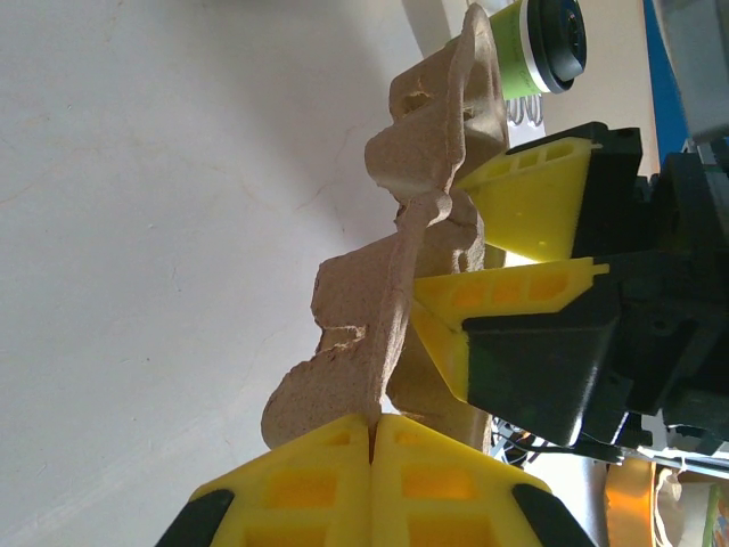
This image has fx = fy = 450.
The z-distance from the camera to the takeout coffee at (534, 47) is 36.1 cm.
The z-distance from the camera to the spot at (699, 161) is 13.8 cm.
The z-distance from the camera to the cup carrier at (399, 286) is 10.3 cm.
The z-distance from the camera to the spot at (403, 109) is 17.0 cm.
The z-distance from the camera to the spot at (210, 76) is 26.2 cm.
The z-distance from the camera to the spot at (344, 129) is 34.3 cm.
